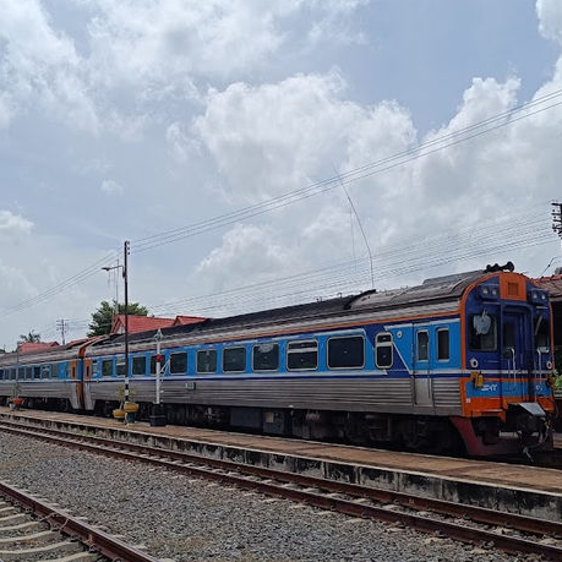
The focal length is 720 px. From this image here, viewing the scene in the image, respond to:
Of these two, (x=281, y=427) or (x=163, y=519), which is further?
(x=281, y=427)

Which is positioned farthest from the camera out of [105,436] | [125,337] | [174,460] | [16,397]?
[16,397]

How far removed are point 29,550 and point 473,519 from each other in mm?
4830

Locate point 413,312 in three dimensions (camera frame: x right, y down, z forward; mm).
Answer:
(2472, 599, 13310)

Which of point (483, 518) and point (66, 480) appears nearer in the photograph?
point (483, 518)

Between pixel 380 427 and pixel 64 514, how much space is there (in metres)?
7.60

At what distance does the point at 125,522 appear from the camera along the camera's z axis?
854cm

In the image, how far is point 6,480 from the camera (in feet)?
40.1

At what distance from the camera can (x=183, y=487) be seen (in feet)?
36.4

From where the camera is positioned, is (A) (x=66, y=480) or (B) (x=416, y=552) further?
(A) (x=66, y=480)

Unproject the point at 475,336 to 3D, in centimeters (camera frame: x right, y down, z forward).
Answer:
(341, 97, 1242)

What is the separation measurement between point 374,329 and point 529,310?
117 inches

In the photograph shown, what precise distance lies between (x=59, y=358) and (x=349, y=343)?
22.9 metres

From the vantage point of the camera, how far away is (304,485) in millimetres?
10739

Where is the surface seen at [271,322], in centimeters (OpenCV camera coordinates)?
(-24, 104, 1768)

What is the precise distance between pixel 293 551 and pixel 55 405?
33259mm

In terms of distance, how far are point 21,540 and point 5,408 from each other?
1483 inches

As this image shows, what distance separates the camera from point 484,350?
12.5 meters

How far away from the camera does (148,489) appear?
11.1m

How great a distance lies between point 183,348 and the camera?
21.9m

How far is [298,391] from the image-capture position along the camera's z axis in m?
16.2

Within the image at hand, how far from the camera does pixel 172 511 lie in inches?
362

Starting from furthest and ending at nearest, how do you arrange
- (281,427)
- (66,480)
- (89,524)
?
(281,427) → (66,480) → (89,524)
